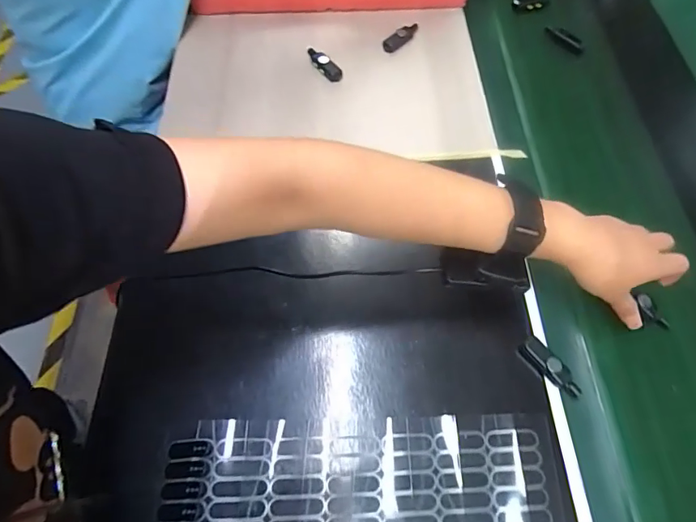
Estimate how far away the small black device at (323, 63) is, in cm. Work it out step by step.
Edges: (307, 48), (340, 80)
Real span ≈ 5.6 cm
Span in pixels = √((340 − 307)² + (80 − 48)²) = 46 px
Focal length ≈ 470 px
Depth = focal length × real span / span in pixels = 470 × 5.6 / 46 = 57.2 cm
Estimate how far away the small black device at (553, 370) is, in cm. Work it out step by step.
Edges: (523, 342), (580, 395)
Real span ≈ 6.5 cm
Span in pixels = √((580 − 523)² + (395 − 342)²) = 78 px
Depth = focal length × real span / span in pixels = 470 × 6.5 / 78 = 39.2 cm
